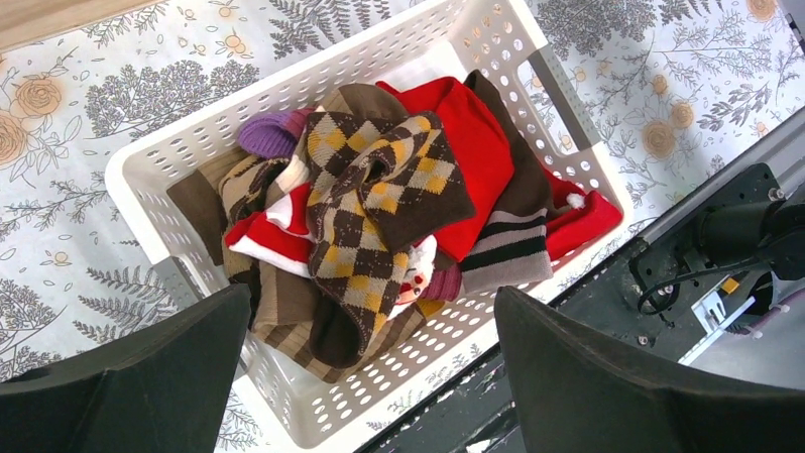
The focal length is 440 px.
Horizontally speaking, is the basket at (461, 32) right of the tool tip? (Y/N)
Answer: Y
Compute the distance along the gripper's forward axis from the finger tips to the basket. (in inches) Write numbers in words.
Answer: eleven inches
